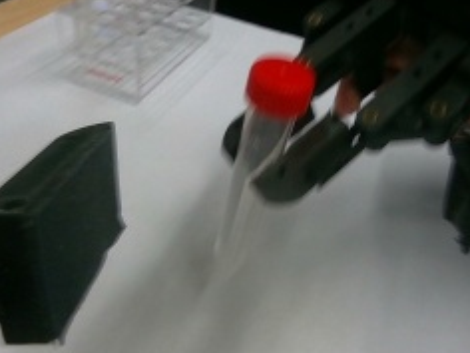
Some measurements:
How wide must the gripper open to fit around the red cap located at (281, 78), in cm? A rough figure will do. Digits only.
2

